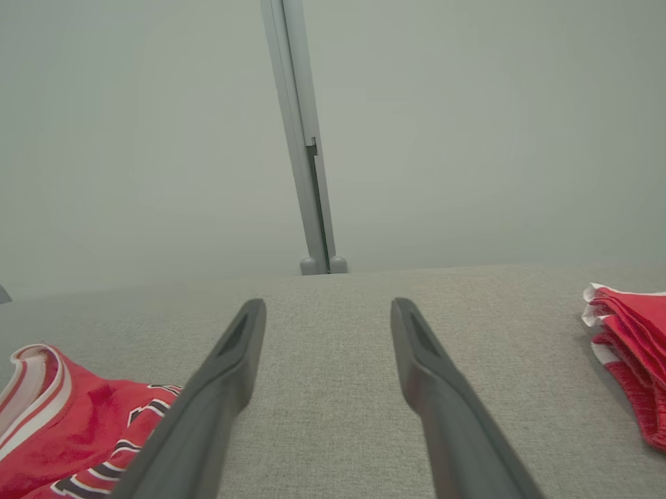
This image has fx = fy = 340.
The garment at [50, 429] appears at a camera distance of 22.3 centimeters.
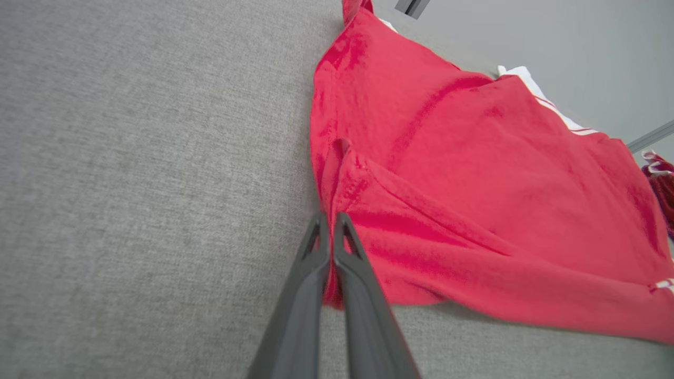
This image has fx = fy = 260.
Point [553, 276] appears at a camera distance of 16.0 centimeters.
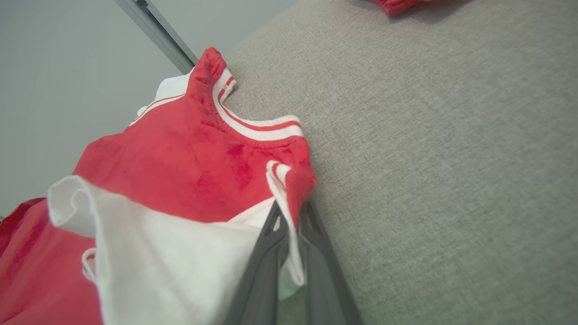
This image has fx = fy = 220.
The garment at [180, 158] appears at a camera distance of 16.9 centimeters.
